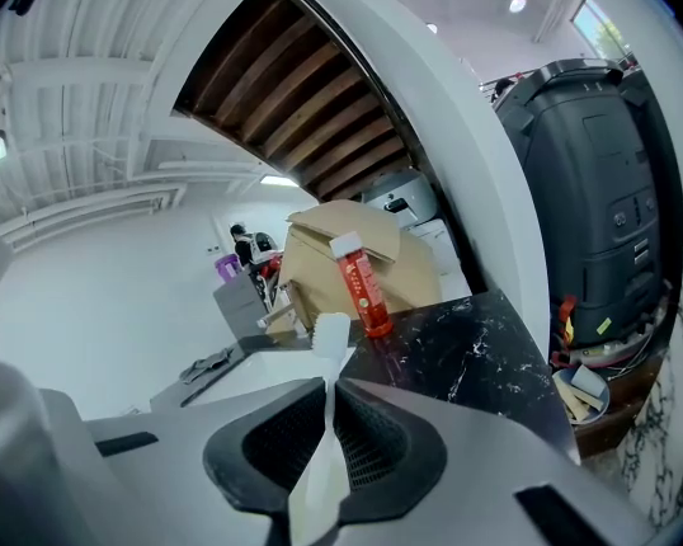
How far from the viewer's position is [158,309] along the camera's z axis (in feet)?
5.201

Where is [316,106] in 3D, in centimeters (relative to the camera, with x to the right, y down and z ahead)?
(-18.9, -141.2, 132.4)

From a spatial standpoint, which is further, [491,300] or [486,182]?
[486,182]

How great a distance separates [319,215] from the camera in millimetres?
478

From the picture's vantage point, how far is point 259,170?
8.174 feet

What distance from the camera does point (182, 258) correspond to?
1926 mm

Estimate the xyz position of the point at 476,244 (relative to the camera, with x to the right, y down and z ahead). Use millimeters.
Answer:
(834, -181, 1053)

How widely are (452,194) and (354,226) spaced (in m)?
1.309

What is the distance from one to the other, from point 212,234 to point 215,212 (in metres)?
0.351

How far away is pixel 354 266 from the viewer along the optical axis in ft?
1.138

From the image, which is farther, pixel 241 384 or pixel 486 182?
pixel 486 182

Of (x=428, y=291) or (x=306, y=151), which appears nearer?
(x=428, y=291)

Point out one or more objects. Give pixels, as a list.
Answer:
- white toothbrush (330,338)

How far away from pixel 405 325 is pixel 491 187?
1.480ft

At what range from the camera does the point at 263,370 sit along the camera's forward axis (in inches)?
17.29

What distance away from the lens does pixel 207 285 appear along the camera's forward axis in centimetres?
211.8

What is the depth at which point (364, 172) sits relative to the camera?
83.61 inches

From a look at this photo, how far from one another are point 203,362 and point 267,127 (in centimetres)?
190.7
